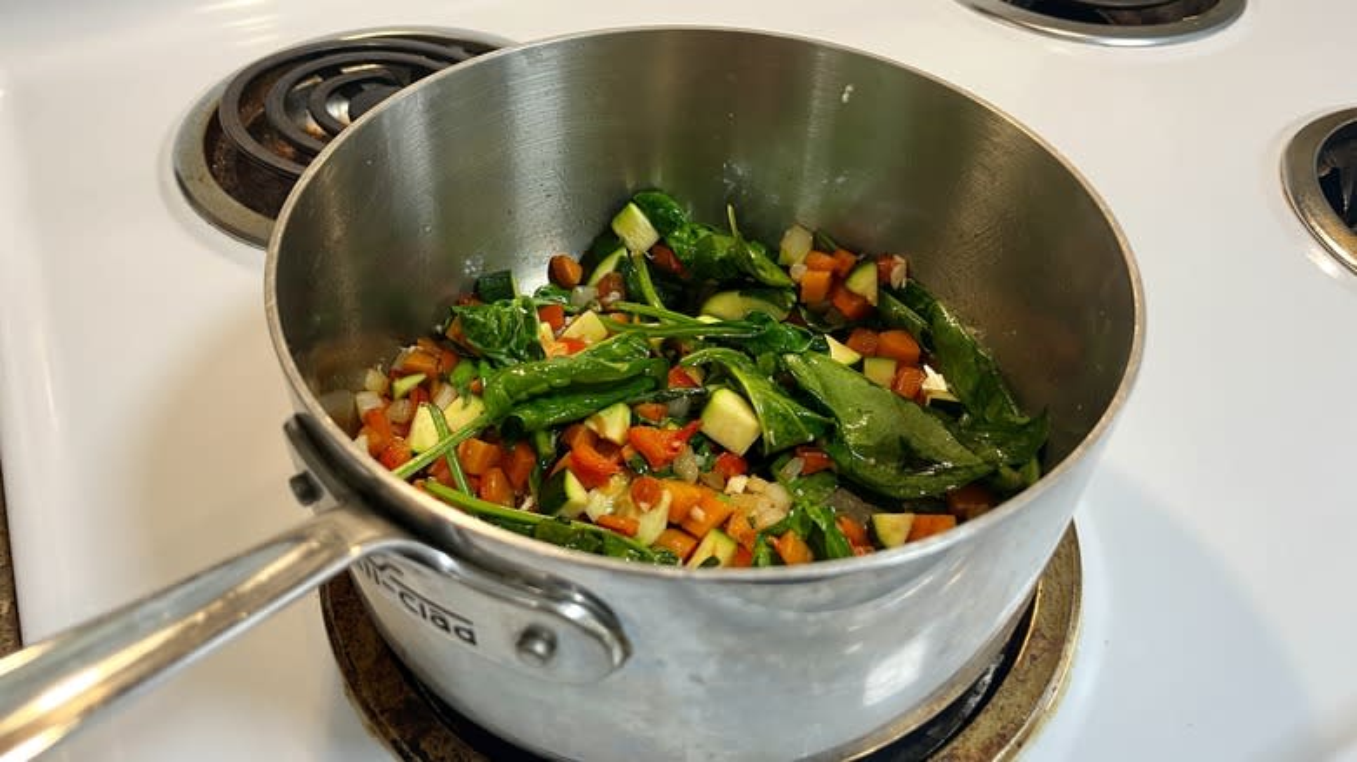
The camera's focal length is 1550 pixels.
The image puts the black coil burner at 296,117 at a depth of 51cm.
The image puts the spot at pixel 1037,87 at a depth of 55cm.
The range from the camera to the pot rim is 30cm.
Looking at the spot at pixel 200,387 and the spot at pixel 383,73, the camera sits closer to the spot at pixel 200,387.
Looking through the camera, the chopped vegetable pile is about 46cm away.
From the spot at pixel 435,308 to the black coil burner at 296,117 it is 9cm.
